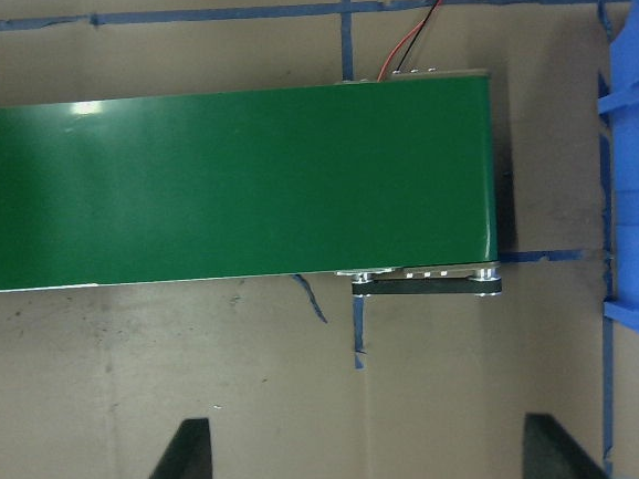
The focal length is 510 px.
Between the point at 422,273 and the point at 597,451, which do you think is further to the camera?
the point at 597,451

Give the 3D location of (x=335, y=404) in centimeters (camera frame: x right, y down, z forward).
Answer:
(1.6, 16.0, 49.9)

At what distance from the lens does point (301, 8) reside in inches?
18.85

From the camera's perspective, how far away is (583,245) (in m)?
0.484

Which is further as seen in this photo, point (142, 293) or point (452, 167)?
point (142, 293)

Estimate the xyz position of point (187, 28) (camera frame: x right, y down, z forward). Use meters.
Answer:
(-0.123, -0.197, 0.482)

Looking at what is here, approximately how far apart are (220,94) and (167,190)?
0.291ft

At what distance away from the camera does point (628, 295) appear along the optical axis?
462 mm

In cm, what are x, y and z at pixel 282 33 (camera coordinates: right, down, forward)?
(-3.4, -19.2, 48.0)

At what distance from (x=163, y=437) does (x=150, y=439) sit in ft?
0.040

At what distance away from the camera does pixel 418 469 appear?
50.0 centimetres

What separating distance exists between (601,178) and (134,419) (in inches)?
19.89

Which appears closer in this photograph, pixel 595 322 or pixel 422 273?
pixel 422 273

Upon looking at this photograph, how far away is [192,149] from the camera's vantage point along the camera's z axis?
418 millimetres

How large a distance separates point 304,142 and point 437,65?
6.33 inches

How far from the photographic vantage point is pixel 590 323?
1.601ft

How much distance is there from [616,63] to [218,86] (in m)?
0.363

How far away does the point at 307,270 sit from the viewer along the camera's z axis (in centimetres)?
41.8

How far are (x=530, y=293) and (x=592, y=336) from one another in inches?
2.89

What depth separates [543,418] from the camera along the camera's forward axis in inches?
5.40

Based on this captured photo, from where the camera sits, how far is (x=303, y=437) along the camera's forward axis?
19.74 inches
